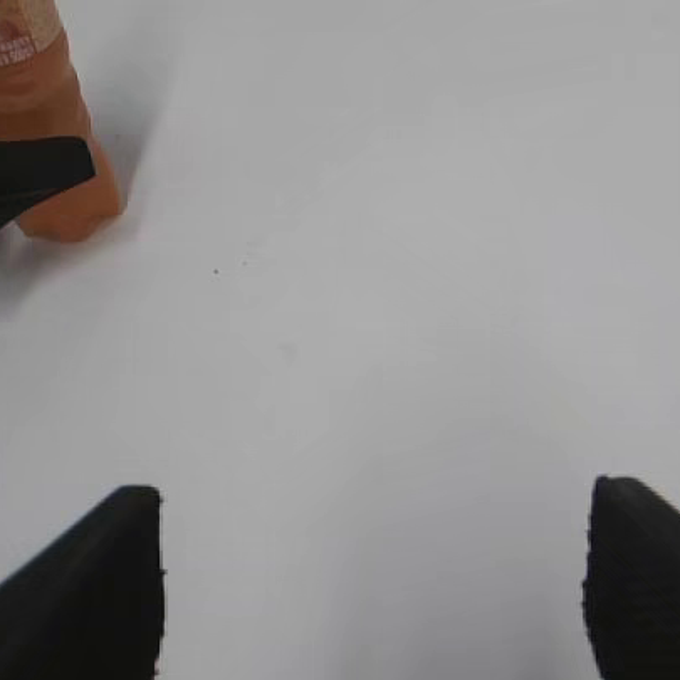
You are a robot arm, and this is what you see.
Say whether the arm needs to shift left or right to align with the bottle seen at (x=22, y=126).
left

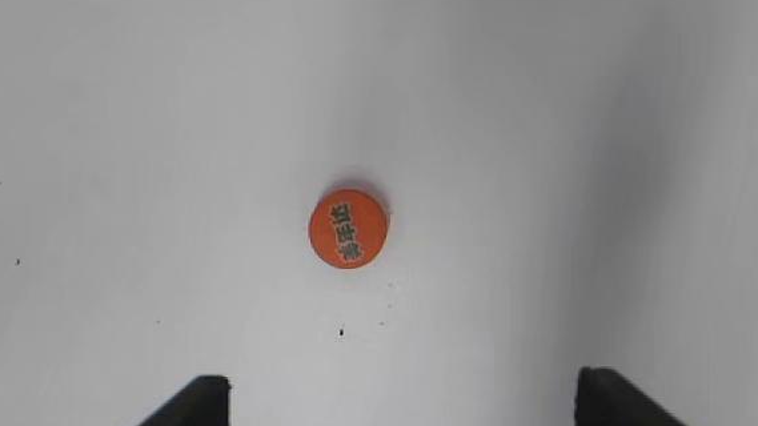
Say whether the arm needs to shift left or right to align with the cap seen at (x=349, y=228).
left

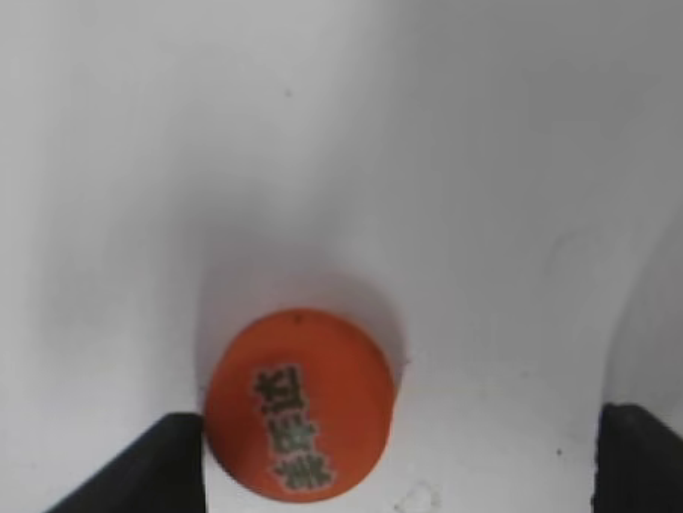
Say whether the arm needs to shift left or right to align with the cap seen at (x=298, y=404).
left

